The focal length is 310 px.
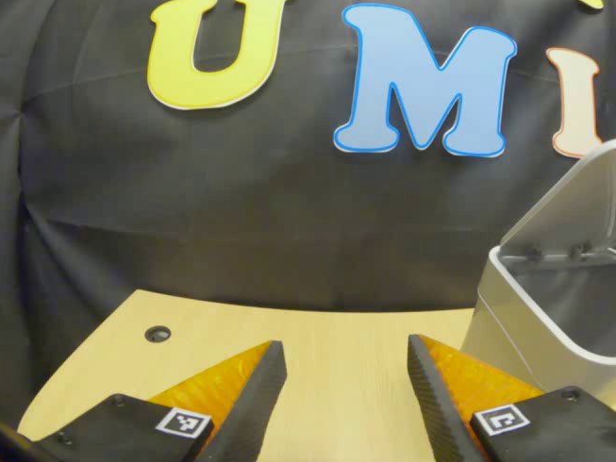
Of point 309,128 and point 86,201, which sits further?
point 86,201

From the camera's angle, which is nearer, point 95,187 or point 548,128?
point 548,128

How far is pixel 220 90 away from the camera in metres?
0.50

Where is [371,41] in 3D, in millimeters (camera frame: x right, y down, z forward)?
(108, -403, 453)

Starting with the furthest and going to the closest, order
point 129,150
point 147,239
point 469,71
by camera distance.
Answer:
point 147,239, point 129,150, point 469,71

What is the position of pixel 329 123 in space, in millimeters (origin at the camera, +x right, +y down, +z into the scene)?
(36, -224, 518)

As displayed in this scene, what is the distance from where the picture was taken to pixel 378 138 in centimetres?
52.1

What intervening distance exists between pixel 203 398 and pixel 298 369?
0.44m

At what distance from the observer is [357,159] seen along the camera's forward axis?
1.771ft

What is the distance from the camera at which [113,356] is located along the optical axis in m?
0.45

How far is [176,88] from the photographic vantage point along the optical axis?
502 millimetres

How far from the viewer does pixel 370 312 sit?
65.4 cm

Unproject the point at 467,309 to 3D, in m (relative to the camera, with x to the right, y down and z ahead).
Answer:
(0.376, 0.223, 0.631)

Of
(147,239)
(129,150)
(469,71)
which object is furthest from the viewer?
(147,239)

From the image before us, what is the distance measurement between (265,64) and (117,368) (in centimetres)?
70.5

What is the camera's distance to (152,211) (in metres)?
0.60

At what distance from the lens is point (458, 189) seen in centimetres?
54.9

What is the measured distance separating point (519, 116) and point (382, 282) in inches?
20.35

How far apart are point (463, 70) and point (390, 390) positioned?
69.4cm

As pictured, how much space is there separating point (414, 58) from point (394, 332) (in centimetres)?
62.7

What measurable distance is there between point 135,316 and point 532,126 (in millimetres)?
1015

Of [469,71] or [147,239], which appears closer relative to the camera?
[469,71]

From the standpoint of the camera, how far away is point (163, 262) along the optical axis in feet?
2.10
